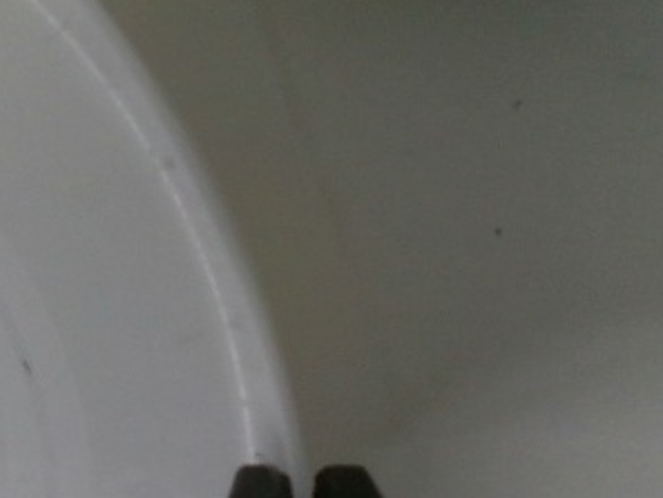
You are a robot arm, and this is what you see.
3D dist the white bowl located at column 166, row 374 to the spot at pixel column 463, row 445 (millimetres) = 38
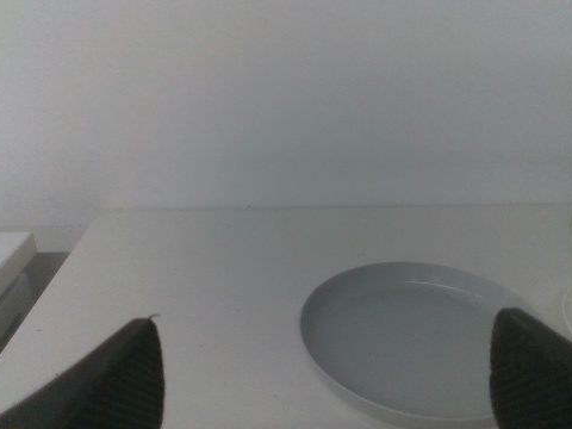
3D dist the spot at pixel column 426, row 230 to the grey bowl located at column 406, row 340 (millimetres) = 201
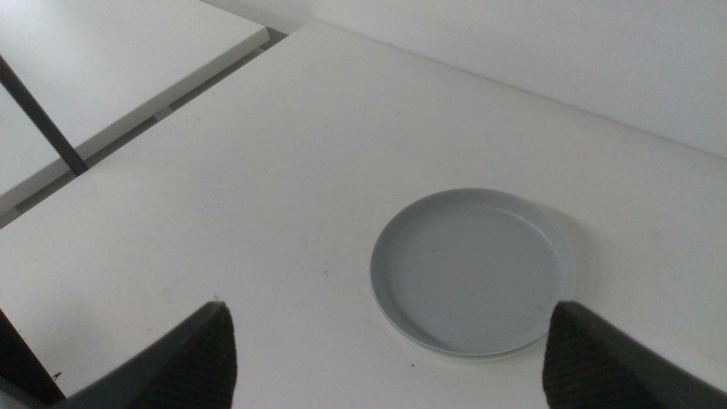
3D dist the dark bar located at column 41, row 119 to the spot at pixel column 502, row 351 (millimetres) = 556
